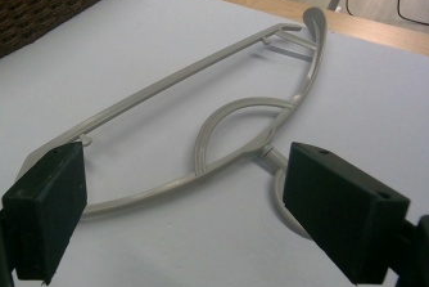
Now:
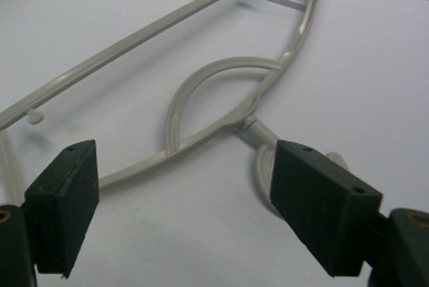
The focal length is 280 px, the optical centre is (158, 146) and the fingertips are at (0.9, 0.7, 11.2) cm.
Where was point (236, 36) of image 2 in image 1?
[253, 81]
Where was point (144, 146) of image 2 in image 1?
[174, 169]
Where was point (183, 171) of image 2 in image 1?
[209, 191]
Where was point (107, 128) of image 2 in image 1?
[142, 154]
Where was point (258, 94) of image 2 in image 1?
[273, 127]
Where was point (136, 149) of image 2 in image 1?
[168, 172]
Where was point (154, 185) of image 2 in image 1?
[184, 202]
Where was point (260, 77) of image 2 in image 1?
[274, 115]
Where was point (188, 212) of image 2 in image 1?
[214, 227]
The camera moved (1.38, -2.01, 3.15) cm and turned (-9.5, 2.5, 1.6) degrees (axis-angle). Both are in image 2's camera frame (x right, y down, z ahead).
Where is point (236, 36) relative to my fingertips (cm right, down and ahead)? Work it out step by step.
In image 1: (253, 81)
Lens distortion: small
Without the rotation = (253, 81) rotated by (9.5, -2.5, -1.6) degrees = (242, 28)
Parallax in y = 28 - 36 = -8 px, too small to triangulate
Depth by eye ≈ 25.5 cm
Right of the camera = (x - centre x) · depth / focal length = (236 - 158) · 25.5 / 280 = 7.1 cm
Down from the camera = (y - centre y) · depth / focal length = (36 - 146) · 25.5 / 280 = -10.0 cm
Offset = (right, down, depth) - fingertips = (7.1, -10.0, 25.5) - (0.9, 0.7, 11.2) = (6.2, -10.7, 14.3) cm
Between the fingers? no
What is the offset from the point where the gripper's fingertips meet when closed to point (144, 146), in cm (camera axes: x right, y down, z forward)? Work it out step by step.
In image 1: (174, 169)
Lens distortion: small
Without the rotation = (174, 169) rotated by (9.5, -2.5, -1.6) degrees = (162, 122)
Parallax in y = 122 - 146 = -24 px
Pixels from centre = 122 - 146 = -24 px
Depth = (focal length · move down - pixels from centre · move ahead) / parallax = (280 · (-2.01) - (-24) · 3.15) / (-24) = (-562.8 - (-75.6)) / (-24) = -487.2 / (-24) = 20.3 cm
Right of the camera = (x - centre x) · depth / focal length = (144 - 158) · 20.3 / 280 = -1.0 cm
Down from the camera = (y - centre y) · depth / focal length = (146 - 146) · 20.3 / 280 = 0.0 cm
Offset = (right, down, depth) - fingertips = (-1.0, 0.0, 20.3) - (0.9, 0.7, 11.2) = (-1.9, -0.7, 9.1) cm
Between the fingers? no
